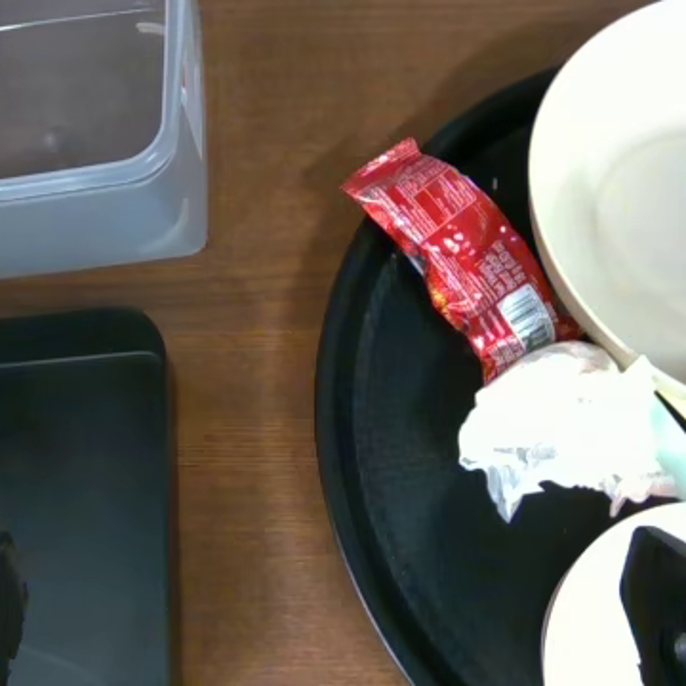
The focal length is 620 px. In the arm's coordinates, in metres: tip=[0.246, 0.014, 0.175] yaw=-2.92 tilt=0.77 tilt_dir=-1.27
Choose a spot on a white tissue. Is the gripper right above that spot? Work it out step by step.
White tissue: at (557, 427)
Going straight down, the gripper lands at: (354, 550)
Offset right in the picture ≈ 0.082 m
Offset up in the picture ≈ 0.047 m
Picture right, in the arm's axes = (cos(yaw), sin(yaw)) = (cos(-2.92), sin(-2.92)) = (-0.976, -0.220)
Picture up, in the arm's axes = (-sin(yaw), cos(yaw)) = (0.220, -0.976)
Move = offset right × picture right + offset up × picture up = 0.082 × (-0.976, -0.220) + 0.047 × (0.220, -0.976) = (-0.070, -0.064) m
Goal = tip + move = (0.246, 0.014) + (-0.070, -0.064) = (0.176, -0.050) m
Length of the move = √((-0.070)² + (-0.064)²) = 0.095 m
Lined up (within 0.02 m)? 0.095 ≥ 0.02, so no
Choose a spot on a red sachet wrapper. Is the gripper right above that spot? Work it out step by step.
Red sachet wrapper: at (433, 210)
Going straight down, the gripper lands at: (354, 550)
Offset right in the picture ≈ 0.036 m
Offset up in the picture ≈ 0.144 m
Picture right, in the arm's axes = (cos(yaw), sin(yaw)) = (cos(-2.92), sin(-2.92)) = (-0.976, -0.220)
Picture up, in the arm's axes = (-sin(yaw), cos(yaw)) = (0.220, -0.976)
Move = offset right × picture right + offset up × picture up = 0.036 × (-0.976, -0.220) + 0.144 × (0.220, -0.976) = (-0.003, -0.148) m
Goal = tip + move = (0.246, 0.014) + (-0.003, -0.148) = (0.243, -0.134) m
Length of the move = √((-0.003)² + (-0.148)²) = 0.148 m
Lined up (within 0.02 m)? 0.148 ≥ 0.02, so no
